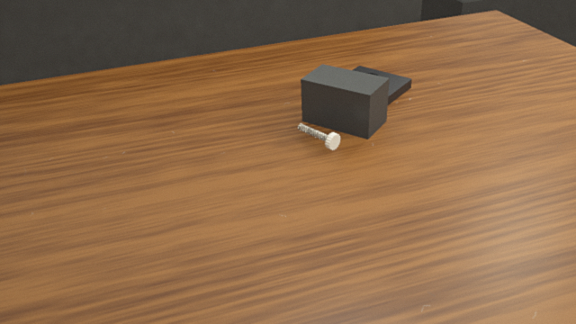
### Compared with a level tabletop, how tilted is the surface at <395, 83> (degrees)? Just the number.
1

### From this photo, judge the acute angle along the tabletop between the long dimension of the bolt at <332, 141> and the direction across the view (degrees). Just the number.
45

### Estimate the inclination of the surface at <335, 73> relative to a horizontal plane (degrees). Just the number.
0

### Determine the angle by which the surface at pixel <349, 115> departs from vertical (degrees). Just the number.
0

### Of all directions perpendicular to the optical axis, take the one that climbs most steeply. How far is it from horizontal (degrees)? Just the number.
57

